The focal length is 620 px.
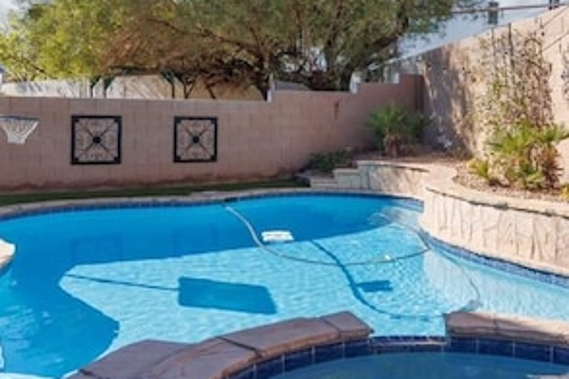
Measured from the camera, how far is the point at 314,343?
4.54 metres

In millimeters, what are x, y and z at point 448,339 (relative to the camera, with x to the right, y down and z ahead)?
(1242, 1118, 4903)

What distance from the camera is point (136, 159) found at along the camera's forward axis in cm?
1334

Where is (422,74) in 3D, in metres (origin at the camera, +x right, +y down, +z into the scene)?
(3.75, -3.14, 16.68)

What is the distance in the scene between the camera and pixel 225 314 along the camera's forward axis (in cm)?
653

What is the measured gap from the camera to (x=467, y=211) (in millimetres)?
8956

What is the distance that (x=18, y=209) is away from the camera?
1047cm

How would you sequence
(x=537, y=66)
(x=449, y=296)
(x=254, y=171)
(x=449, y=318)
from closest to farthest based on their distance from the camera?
1. (x=449, y=318)
2. (x=449, y=296)
3. (x=537, y=66)
4. (x=254, y=171)

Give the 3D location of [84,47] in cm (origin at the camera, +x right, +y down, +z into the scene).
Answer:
(-516, -369, 1576)

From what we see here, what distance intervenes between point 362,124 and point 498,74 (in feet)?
15.4

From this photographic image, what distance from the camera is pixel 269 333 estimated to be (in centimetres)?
454

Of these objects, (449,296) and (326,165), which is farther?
(326,165)

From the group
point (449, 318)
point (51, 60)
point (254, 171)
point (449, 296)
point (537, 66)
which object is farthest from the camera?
point (51, 60)

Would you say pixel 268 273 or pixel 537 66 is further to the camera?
pixel 537 66

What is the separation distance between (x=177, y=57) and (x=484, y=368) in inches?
567

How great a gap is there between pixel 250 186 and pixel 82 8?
19.6 feet

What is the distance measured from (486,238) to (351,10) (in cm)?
818

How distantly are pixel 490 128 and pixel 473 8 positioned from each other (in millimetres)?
5056

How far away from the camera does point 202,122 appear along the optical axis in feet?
45.8

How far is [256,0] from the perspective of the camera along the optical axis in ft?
47.6

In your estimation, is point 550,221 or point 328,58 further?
point 328,58

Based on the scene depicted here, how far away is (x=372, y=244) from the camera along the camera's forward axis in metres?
9.87

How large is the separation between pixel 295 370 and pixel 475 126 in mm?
10572
